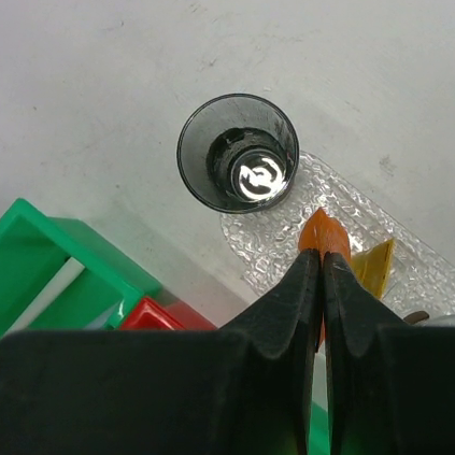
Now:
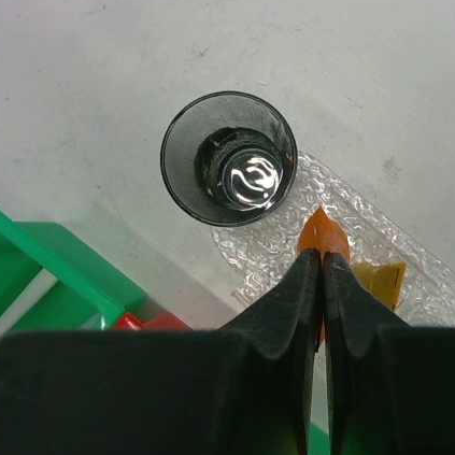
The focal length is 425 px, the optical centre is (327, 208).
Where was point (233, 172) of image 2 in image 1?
[242, 170]
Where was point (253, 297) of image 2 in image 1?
[260, 286]
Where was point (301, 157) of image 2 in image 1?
[303, 156]
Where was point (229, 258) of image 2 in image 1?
[238, 251]
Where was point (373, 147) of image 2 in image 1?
[370, 147]
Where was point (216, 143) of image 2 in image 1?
[228, 140]
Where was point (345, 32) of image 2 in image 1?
[342, 42]
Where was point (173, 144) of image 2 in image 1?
[188, 141]
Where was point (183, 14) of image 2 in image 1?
[194, 28]
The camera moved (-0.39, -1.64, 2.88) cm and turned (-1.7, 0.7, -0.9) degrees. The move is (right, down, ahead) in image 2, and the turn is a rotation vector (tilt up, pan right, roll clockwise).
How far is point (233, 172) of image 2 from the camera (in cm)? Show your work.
Match in image 1: (242, 170)
Lens distortion: small
With the camera's turn undone = (242, 170) rotated by (1.7, -0.7, 0.9) degrees = (237, 156)
Shift in y = 156 − 172 = -16 px
Pixels from centre = 156 − 208 = -52 px
Depth = (focal length × move down − pixels from centre × move ahead) ÷ shift = (425 × (-1.64) − (-52) × 2.88) ÷ (-16) = (-697 − (-149.76)) ÷ (-16) = -547.24 ÷ (-16) = 34.2 cm
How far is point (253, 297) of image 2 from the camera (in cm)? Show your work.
Match in image 1: (260, 286)
Lens distortion: small
With the camera's turn undone = (260, 286) rotated by (1.7, -0.7, 0.9) degrees = (254, 272)
Shift in y = 272 − 297 = -25 px
Pixels from centre = 272 − 208 = 64 px
Depth = (focal length × move down − pixels from centre × move ahead) ÷ shift = (425 × (-1.64) − 64 × 2.88) ÷ (-25) = (-697 − 184.32) ÷ (-25) = -881.32 ÷ (-25) = 35.3 cm
